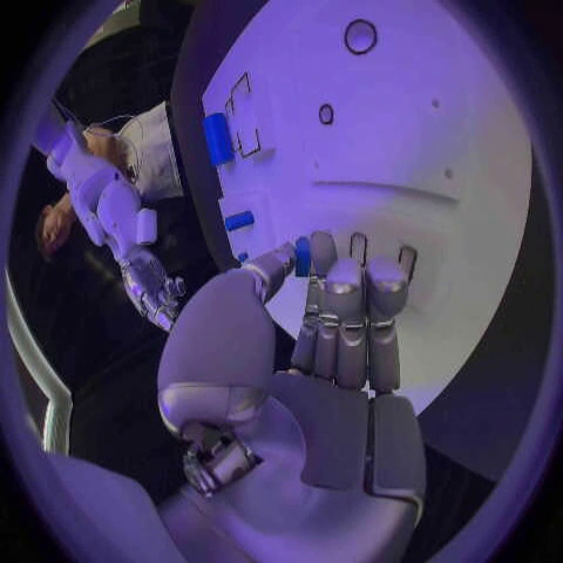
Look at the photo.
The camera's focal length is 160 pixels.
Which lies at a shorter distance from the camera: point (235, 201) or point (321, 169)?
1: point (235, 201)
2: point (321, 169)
2
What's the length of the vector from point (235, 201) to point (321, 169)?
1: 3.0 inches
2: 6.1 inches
2
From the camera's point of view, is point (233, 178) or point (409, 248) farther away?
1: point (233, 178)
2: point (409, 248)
1
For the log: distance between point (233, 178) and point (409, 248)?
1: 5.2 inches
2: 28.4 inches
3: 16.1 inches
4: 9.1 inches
4
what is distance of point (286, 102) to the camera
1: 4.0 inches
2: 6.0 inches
1
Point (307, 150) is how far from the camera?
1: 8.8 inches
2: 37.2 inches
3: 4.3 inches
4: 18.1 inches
3
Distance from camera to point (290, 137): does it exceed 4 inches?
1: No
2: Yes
2
